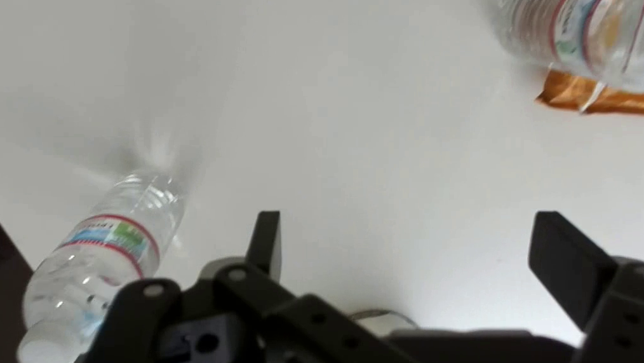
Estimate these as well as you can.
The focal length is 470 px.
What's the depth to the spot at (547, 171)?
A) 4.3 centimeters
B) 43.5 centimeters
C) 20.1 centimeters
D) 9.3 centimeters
B
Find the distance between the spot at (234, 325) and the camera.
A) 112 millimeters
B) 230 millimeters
A
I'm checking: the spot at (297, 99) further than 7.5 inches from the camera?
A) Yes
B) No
A
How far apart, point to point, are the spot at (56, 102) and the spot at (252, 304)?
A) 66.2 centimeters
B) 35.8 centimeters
B
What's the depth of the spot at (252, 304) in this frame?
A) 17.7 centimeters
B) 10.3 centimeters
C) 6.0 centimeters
B
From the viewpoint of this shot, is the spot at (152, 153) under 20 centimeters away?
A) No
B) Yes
A
